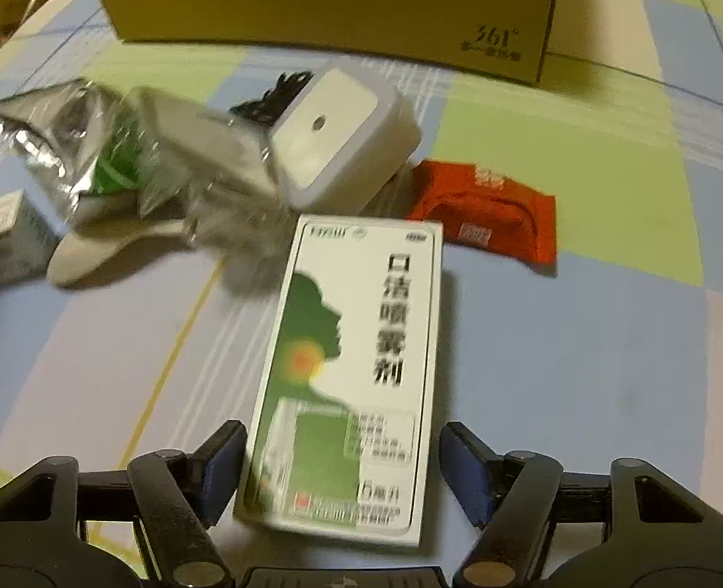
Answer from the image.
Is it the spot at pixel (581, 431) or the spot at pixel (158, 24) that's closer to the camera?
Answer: spot at pixel (581, 431)
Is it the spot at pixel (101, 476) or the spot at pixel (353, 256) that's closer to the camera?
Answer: spot at pixel (101, 476)
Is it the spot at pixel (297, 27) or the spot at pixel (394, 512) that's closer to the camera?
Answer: spot at pixel (394, 512)
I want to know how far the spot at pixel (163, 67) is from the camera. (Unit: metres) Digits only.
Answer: 0.316
